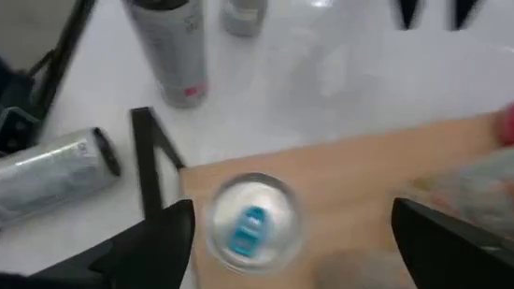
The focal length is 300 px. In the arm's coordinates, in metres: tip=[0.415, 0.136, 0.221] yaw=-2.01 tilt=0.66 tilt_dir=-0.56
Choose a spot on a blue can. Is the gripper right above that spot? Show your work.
Blue can: pixel (251, 224)
Where the gripper would land: (276, 228)
Offset right in the image ≈ -0.013 m
Offset up in the image ≈ 0.001 m
Image right, in the arm's axes = (cos(yaw), sin(yaw)) = (cos(-2.01), sin(-2.01)) = (-0.425, -0.905)
Image up, in the arm's axes = (-sin(yaw), cos(yaw)) = (0.905, -0.425)
Move = offset right · image right + offset up · image up = -0.013 · (-0.425, -0.905) + 0.001 · (0.905, -0.425) = (0.006, 0.011) m
Goal = tip + move = (0.415, 0.136) + (0.006, 0.011) = (0.421, 0.147) m
Length of the move = √(0.006² + 0.011²) = 0.013 m
Lined up (within 0.02 m)? 0.013 < 0.02, so yes
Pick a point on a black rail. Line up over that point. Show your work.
Black rail: pixel (149, 151)
Where the gripper would land: (276, 228)
Offset right in the image ≈ -0.068 m
Offset up in the image ≈ 0.039 m
Image right, in the arm's axes = (cos(yaw), sin(yaw)) = (cos(-2.01), sin(-2.01)) = (-0.425, -0.905)
Image up, in the arm's axes = (-sin(yaw), cos(yaw)) = (0.905, -0.425)
Move = offset right · image right + offset up · image up = -0.068 · (-0.425, -0.905) + 0.039 · (0.905, -0.425) = (0.064, 0.045) m
Goal = tip + move = (0.415, 0.136) + (0.064, 0.045) = (0.479, 0.181) m
Length of the move = √(0.064² + 0.045²) = 0.078 m
Lined up already (within 0.02 m)? 0.078 ≥ 0.02, so no
